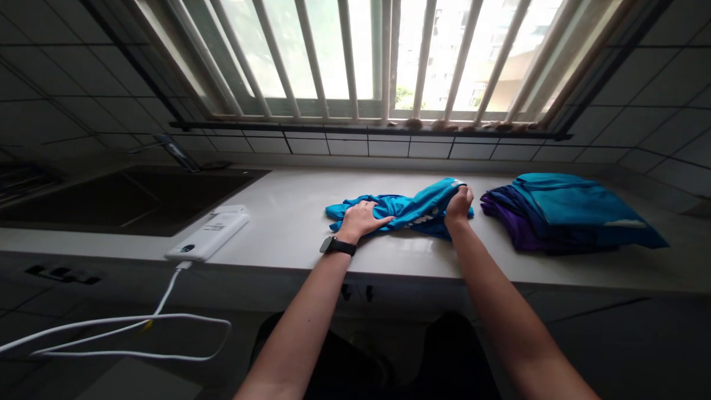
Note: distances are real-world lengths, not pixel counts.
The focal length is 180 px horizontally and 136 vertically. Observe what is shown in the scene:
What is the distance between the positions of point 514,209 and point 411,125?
0.447 metres

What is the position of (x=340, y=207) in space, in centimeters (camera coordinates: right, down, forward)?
(-3.5, 2.6, 48.0)

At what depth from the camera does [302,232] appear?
447 millimetres

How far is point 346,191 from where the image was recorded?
605 mm

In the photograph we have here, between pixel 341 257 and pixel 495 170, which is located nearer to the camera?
pixel 341 257

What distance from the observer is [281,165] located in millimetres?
814

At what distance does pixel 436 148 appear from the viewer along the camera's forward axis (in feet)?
2.050

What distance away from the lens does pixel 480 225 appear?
0.405 metres

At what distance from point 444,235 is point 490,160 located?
489 mm

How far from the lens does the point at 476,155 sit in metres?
0.608

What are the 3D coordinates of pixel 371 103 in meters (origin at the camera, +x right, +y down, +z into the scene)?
(0.051, -0.402, 0.583)

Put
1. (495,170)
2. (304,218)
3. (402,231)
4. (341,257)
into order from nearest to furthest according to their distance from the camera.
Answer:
(341,257) → (402,231) → (304,218) → (495,170)

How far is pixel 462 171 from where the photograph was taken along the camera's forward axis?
0.716m

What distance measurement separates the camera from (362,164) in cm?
75.0

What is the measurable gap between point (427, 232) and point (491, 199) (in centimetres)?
20.8

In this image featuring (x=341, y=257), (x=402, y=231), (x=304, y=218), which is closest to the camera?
(x=341, y=257)

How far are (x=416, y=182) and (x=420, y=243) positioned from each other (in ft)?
1.141

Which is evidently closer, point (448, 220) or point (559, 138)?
point (448, 220)

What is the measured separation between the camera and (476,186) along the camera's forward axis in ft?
1.871

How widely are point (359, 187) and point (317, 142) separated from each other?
10.92 inches

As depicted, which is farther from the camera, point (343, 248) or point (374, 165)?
point (374, 165)

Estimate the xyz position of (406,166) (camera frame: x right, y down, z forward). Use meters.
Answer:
(0.206, -0.180, 0.727)

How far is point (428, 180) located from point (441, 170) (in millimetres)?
130
